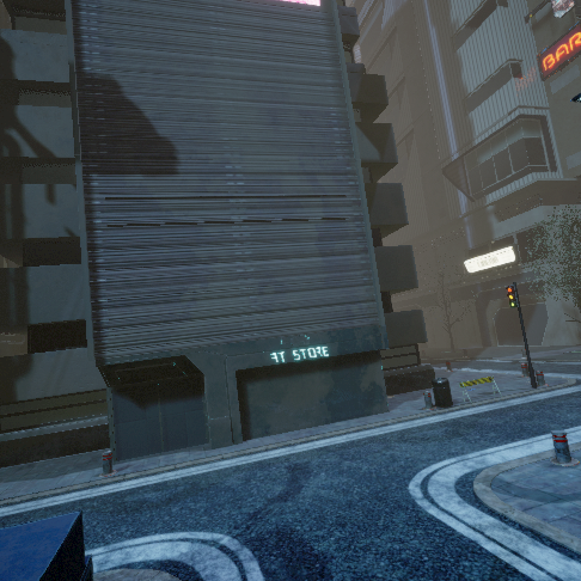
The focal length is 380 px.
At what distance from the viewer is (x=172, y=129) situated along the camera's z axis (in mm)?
12340

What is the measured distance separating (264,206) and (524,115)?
2671 cm

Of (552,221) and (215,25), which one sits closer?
(215,25)

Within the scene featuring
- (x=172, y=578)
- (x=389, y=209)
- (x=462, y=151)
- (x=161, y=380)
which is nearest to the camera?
(x=172, y=578)

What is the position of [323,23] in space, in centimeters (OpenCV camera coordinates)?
(124, -1009, 1462)

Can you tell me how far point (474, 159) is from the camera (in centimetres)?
3412

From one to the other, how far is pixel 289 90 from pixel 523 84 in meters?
25.0

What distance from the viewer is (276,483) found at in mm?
8022

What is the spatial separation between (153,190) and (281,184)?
4.15 metres

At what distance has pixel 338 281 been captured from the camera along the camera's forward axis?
43.2ft

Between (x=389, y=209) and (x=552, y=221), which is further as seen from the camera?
(x=552, y=221)

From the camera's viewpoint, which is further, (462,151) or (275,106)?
(462,151)

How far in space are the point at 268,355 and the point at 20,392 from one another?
8359 mm

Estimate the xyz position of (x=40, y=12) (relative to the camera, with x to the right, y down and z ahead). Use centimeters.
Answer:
(-986, -1092, 1517)

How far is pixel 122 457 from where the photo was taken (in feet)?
36.8

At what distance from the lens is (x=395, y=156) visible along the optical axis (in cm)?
1828

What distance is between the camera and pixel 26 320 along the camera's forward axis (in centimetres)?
1297

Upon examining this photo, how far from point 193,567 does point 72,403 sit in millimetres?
10239

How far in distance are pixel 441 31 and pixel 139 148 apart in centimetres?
3612

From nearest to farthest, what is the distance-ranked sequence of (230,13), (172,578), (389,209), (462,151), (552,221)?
(172,578) → (230,13) → (389,209) → (552,221) → (462,151)

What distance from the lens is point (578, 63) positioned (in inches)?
1082

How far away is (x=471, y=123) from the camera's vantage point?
33.3 meters

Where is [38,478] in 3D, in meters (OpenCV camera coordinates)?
(-6.88, 5.16, 10.37)
